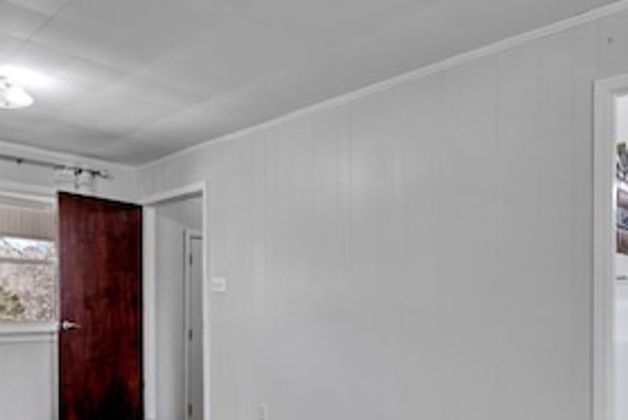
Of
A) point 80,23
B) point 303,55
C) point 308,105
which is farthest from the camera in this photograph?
point 308,105

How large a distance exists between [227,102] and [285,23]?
1184mm

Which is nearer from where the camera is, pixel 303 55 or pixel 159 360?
pixel 303 55

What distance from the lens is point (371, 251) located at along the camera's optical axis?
397 centimetres

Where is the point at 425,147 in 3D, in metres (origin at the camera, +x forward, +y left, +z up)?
(3.82, -0.63, 0.33)

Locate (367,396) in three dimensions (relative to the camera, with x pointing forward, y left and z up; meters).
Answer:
(3.85, -0.33, -1.25)

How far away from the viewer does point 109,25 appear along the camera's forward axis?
10.2 feet

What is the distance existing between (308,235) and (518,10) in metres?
1.91

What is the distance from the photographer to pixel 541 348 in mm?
3202

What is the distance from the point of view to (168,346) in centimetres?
573

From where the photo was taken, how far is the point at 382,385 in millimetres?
3777

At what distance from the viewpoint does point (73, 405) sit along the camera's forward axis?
15.8ft

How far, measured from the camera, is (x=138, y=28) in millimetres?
3155

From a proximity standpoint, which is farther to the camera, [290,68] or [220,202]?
[220,202]

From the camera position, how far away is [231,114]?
4.55 meters

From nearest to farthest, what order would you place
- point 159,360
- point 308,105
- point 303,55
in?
1. point 303,55
2. point 308,105
3. point 159,360

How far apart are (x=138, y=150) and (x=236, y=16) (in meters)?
2.61

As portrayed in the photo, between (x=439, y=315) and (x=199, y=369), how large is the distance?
3.36 meters

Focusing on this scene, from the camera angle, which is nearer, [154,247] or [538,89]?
[538,89]

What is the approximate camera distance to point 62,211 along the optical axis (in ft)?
16.7

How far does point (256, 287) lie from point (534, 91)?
2370mm

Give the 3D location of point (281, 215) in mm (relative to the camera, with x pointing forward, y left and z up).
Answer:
(4581, 285, -75)

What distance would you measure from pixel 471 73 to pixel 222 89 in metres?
1.53
